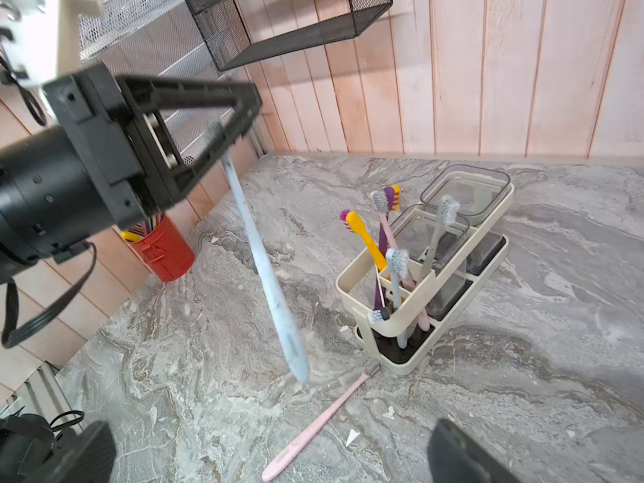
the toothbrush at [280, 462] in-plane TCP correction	right: 0.7 cm / down: 28.5 cm
